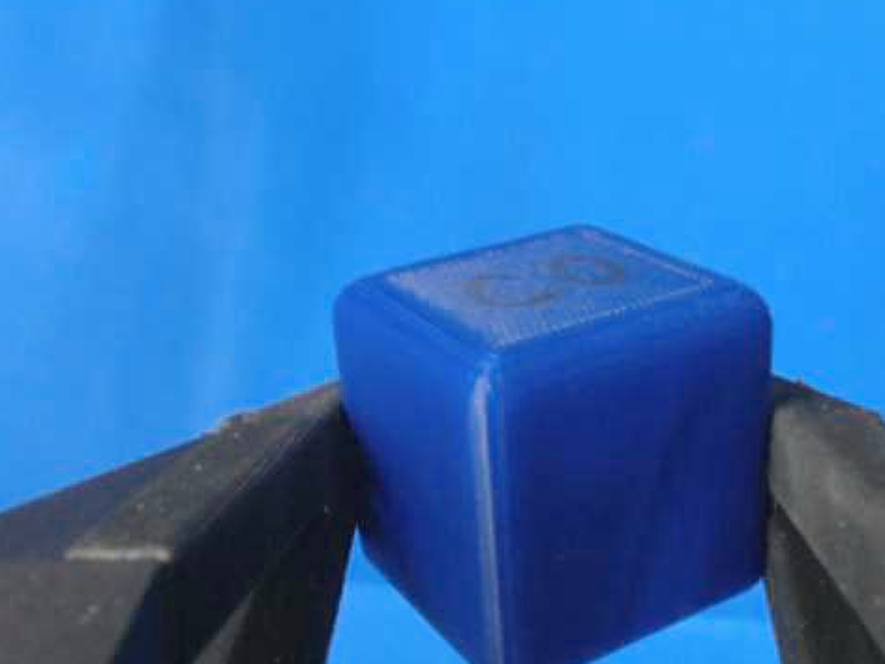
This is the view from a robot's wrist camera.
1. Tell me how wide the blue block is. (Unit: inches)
2 inches
